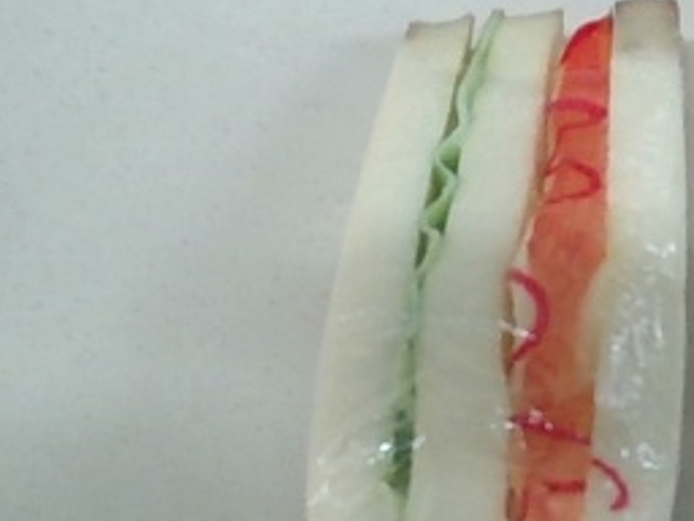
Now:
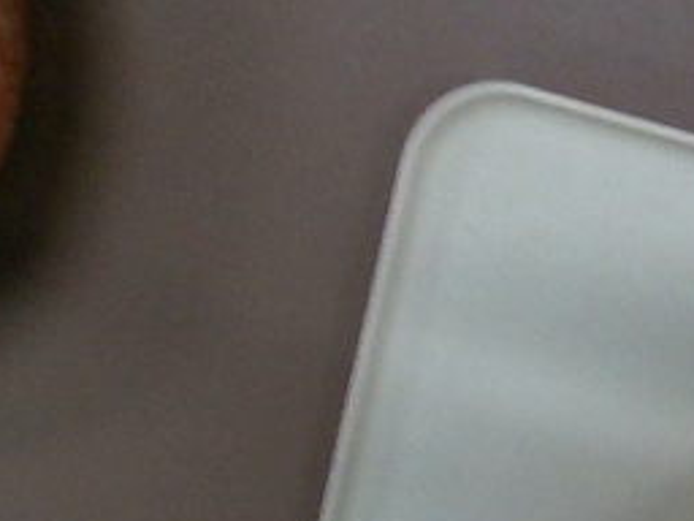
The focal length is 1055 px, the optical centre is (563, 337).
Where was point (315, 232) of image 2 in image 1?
out of view
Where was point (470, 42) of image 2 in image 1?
out of view
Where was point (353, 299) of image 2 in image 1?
out of view
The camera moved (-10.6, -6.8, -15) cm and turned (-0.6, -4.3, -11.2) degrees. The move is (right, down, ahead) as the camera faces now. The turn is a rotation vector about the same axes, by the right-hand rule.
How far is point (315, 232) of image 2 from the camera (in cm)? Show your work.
Same point in image 1: out of view, so can't triangulate
Estimated depth ≈ 37.1 cm
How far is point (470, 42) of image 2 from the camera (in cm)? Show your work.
Same point in image 1: out of view, so can't triangulate
Estimated depth ≈ 34.8 cm
